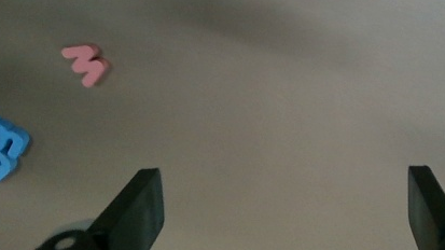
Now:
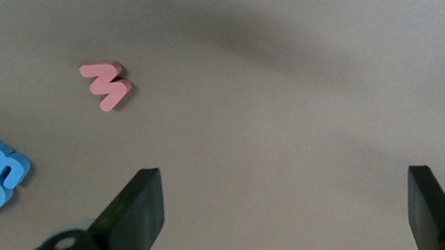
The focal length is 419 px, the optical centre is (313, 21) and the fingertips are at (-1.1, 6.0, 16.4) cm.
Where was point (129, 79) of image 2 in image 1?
[107, 58]
